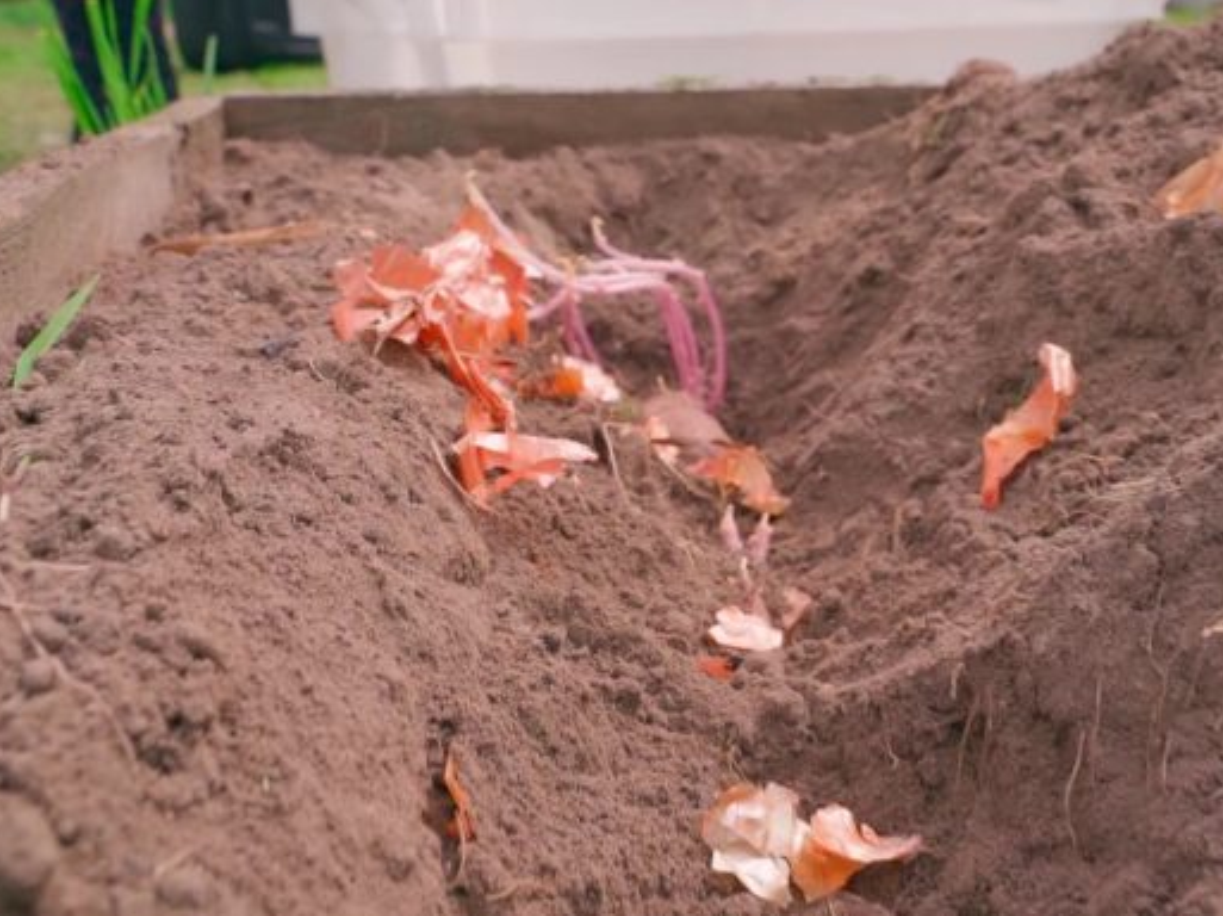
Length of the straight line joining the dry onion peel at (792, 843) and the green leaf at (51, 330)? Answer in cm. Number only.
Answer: 41.2
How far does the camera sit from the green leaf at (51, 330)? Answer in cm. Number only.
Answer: 99.9
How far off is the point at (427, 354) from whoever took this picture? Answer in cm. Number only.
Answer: 107.7
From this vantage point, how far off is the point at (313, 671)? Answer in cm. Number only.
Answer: 79.7
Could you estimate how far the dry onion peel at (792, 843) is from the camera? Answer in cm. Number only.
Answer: 86.8
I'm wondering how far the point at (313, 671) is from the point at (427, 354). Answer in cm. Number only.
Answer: 30.7
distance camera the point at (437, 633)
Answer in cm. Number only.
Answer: 87.4
